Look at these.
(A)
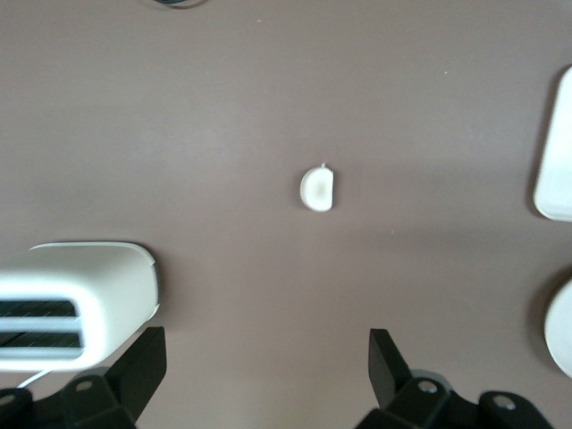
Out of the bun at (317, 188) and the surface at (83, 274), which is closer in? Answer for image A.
the surface at (83, 274)
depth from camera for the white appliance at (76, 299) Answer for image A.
41.7 centimeters
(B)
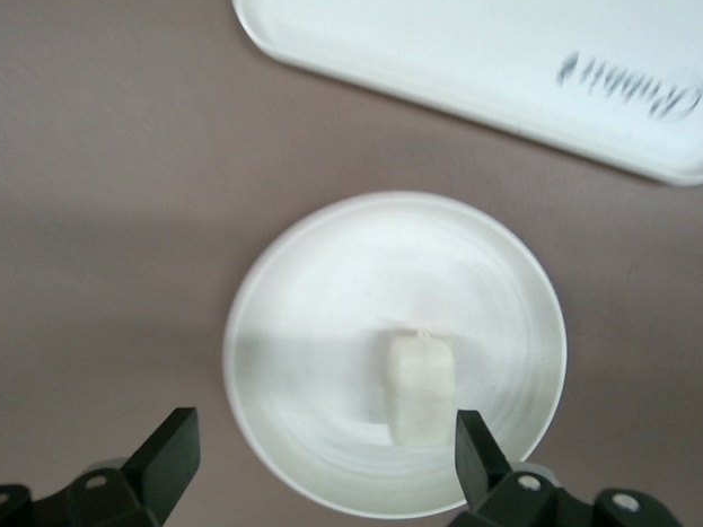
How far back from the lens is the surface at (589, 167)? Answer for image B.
25.8 centimeters
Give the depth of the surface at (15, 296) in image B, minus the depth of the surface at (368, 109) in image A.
-24.4 centimeters
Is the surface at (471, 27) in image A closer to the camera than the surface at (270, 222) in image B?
no
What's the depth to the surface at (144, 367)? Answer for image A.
12.8 centimeters
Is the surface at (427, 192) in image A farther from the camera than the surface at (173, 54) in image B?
yes
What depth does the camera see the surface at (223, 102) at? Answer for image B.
25.4 centimeters
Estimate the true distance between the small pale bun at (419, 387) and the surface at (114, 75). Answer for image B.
25.2 centimeters
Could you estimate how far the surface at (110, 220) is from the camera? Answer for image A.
56.1 centimeters
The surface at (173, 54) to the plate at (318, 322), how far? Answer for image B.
17.6 centimeters
